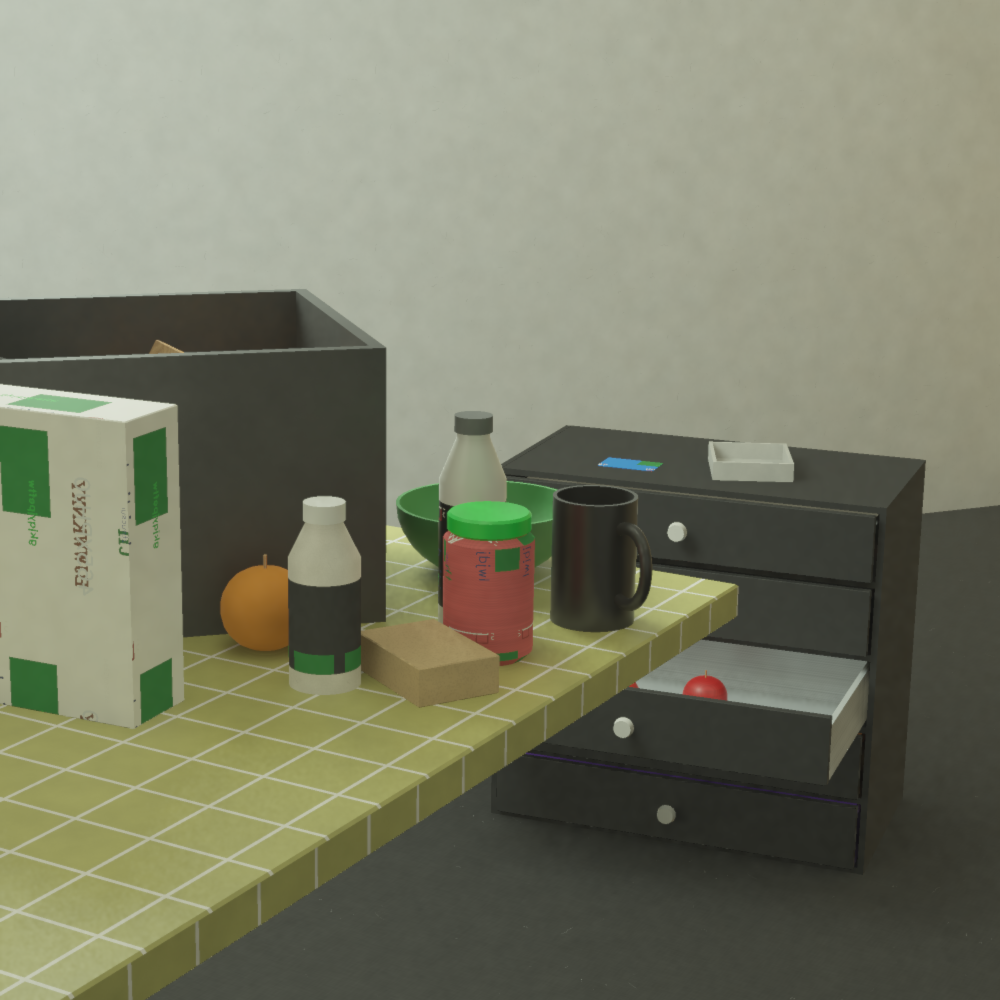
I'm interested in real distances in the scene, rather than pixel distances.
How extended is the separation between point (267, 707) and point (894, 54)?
356.8 cm

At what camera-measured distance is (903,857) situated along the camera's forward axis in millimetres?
3067

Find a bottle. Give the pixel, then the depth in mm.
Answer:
[324, 602], 1464 mm

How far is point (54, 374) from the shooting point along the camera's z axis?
1.523 metres

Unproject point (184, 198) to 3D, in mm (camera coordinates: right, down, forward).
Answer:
(-619, -591, 4082)

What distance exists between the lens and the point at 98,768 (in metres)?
1.341

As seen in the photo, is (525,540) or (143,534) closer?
(143,534)

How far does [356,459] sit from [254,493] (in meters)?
0.083

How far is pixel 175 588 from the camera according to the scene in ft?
4.714

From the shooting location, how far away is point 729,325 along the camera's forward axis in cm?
465.9

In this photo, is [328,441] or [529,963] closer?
[328,441]

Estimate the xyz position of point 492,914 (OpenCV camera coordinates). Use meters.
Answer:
(-0.010, 0.570, 2.862)

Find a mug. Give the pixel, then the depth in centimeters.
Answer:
(597,559), 161.5 centimeters

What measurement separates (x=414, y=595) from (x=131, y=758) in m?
0.407

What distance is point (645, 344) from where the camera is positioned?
458.2cm

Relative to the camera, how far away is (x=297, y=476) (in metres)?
1.597

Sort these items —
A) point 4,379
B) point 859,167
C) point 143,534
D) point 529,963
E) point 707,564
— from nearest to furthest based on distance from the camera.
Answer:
point 143,534, point 4,379, point 529,963, point 707,564, point 859,167

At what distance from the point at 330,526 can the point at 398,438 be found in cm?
293.2

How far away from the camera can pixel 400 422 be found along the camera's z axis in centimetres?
438.5
